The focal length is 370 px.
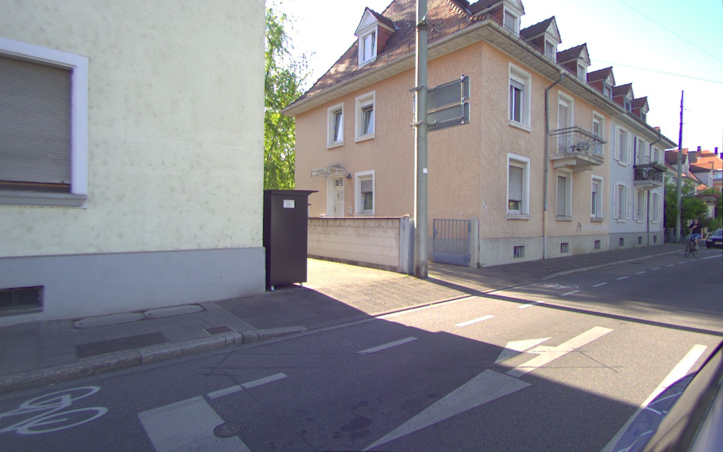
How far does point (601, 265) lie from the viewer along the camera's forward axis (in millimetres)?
13456

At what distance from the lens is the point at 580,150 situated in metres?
17.5

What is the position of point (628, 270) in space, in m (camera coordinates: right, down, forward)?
(8.94, 1.55, 12.31)

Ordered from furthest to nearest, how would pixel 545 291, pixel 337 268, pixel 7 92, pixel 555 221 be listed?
pixel 555 221
pixel 337 268
pixel 545 291
pixel 7 92

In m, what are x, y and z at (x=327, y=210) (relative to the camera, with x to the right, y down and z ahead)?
(-1.45, -0.52, 18.64)

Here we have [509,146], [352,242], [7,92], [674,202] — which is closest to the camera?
[7,92]

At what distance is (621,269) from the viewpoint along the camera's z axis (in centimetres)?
1266

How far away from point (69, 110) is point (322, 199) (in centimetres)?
1382

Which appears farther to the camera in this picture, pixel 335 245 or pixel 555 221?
pixel 555 221

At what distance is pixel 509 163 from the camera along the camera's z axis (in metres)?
13.2

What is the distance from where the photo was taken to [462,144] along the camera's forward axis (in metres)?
12.7

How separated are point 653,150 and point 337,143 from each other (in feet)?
73.8

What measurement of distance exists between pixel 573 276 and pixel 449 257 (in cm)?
364

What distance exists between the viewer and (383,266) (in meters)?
10.6

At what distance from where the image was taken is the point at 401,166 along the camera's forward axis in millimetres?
14777

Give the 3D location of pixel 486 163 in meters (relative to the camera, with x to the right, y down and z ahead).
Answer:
(4.26, -1.84, 12.28)

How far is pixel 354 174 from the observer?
55.8 ft

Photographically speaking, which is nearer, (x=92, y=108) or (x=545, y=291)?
(x=92, y=108)

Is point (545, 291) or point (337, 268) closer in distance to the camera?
point (545, 291)

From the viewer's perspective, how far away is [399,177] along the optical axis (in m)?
14.9

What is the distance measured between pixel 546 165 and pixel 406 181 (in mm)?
5775

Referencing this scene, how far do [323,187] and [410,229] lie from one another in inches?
385

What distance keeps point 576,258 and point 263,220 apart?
13029mm
